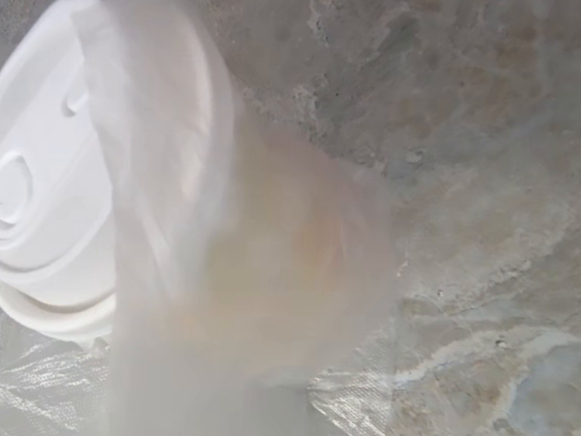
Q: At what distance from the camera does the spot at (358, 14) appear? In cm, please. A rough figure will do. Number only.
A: 31
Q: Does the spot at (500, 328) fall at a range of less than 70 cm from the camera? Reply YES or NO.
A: YES
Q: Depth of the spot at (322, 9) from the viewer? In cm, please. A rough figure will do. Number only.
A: 31
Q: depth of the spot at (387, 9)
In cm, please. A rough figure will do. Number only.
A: 30
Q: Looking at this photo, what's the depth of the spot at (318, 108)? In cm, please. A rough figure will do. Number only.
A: 30
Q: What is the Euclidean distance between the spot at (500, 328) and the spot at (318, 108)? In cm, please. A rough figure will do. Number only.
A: 14
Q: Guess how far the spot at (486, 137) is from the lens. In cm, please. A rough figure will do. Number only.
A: 29
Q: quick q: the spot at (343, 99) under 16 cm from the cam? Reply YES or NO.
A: NO
